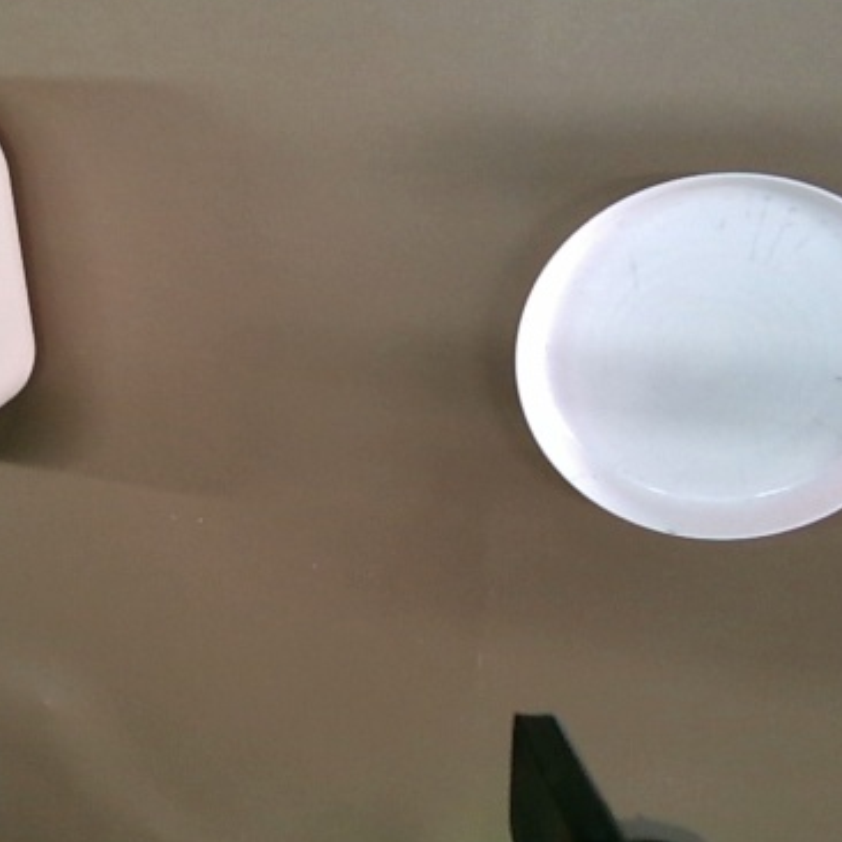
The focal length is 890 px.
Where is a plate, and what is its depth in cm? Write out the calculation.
Pixel: (730, 339)
Opposite edges: (728, 173), (728, 537)
Apparent size = 537 - 173 = 364 px
Actual size ≈ 18.2 cm
Distance from the camera = focal length × actual size / apparent size = 890 × 18.2 / 364 = 44.5 cm
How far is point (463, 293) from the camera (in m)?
0.469
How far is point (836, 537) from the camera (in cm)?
44.8
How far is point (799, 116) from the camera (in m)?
0.382
